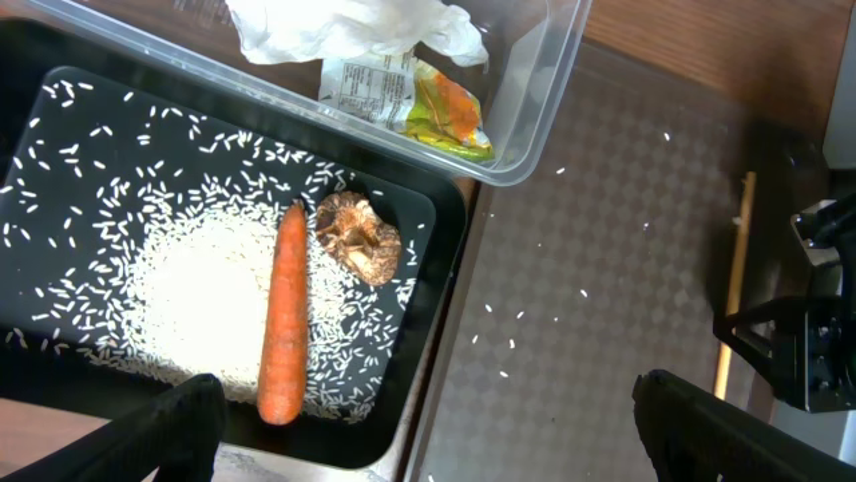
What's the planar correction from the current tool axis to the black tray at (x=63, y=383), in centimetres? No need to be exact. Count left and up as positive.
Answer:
[21, -11]
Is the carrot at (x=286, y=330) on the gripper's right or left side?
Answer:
left
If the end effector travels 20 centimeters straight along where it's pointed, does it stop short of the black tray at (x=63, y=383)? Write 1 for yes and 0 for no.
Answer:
0
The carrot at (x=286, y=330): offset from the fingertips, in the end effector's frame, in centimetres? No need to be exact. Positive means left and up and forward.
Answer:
[9, -9, 14]
